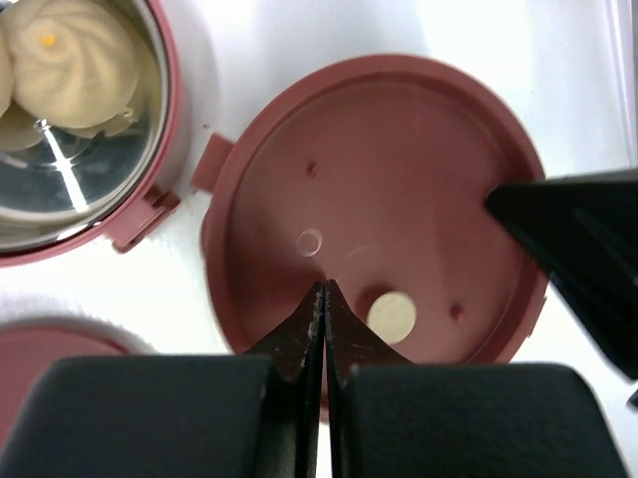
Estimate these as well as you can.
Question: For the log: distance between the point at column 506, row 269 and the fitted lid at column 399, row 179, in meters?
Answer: 0.065m

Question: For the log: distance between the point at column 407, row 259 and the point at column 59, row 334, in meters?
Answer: 0.182m

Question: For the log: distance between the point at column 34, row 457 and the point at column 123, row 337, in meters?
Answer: 0.214m

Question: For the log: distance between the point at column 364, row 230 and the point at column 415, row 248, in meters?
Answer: 0.023m

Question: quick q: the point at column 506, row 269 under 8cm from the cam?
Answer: no

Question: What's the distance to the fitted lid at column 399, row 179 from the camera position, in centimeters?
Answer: 15.4cm

